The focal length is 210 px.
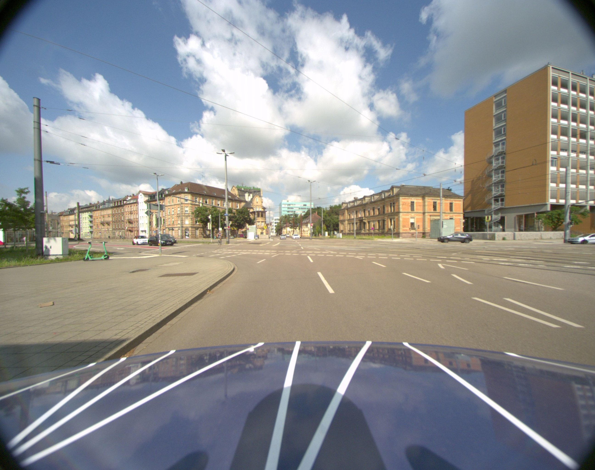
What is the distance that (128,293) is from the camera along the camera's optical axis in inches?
237

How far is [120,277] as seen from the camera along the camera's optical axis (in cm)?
864

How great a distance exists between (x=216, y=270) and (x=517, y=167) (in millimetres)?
73545

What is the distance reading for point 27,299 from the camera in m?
5.78

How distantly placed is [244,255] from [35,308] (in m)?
11.7

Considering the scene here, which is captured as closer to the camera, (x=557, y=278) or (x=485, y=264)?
(x=557, y=278)

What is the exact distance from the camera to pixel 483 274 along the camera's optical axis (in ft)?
27.0

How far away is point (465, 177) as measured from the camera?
63621mm

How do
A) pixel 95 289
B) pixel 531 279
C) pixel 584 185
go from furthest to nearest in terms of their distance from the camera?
pixel 584 185 → pixel 531 279 → pixel 95 289

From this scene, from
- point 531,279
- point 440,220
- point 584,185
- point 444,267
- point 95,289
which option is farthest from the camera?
point 584,185

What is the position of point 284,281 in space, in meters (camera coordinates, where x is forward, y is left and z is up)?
(7.45, 0.51, -1.56)

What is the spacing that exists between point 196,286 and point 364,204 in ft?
223

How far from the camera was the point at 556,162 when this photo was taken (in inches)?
1873

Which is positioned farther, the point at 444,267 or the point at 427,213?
the point at 427,213

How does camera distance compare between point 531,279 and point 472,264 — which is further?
point 472,264

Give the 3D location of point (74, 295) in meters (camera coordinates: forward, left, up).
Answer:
(6.09, 6.53, -1.69)

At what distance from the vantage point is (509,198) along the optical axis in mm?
52983

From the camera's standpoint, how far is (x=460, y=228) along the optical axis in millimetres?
56168

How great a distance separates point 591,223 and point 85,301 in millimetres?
76445

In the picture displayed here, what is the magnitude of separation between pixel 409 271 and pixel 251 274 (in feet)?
21.9

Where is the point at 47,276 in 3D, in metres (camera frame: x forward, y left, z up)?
(8.61, 10.33, -1.62)

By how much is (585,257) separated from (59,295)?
1003 inches

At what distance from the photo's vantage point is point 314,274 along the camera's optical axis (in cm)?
845
